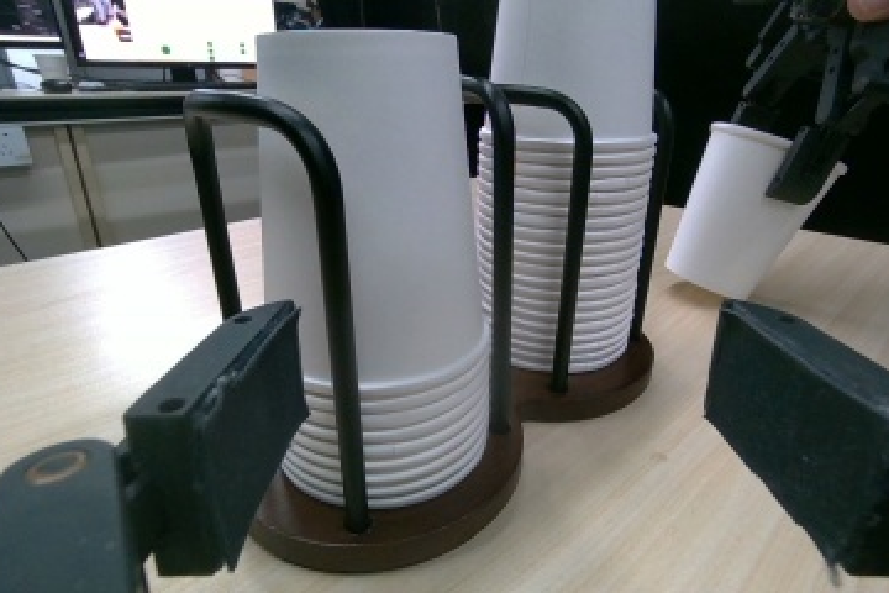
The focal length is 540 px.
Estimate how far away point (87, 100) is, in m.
1.277
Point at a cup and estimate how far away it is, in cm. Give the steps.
Location: (737, 228)
Opposite edges: (721, 292), (783, 138)
Size in pixels = √((783 − 721)² + (292 − 138)²) = 166 px
Actual size ≈ 9.1 cm
Distance from the camera = focal length × actual size / size in pixels = 540 × 9.1 / 166 = 29.6 cm
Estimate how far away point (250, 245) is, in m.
0.450
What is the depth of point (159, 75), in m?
1.767
